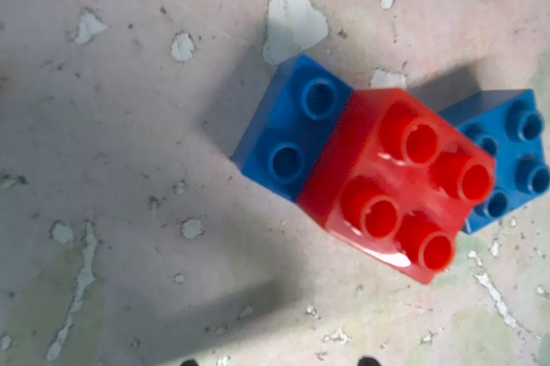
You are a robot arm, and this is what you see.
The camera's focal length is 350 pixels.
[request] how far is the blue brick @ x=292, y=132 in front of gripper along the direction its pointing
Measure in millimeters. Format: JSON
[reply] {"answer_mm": 17}
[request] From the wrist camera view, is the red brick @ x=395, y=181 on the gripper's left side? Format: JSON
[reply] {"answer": false}
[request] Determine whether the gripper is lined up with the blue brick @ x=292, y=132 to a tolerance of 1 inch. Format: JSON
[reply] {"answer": false}
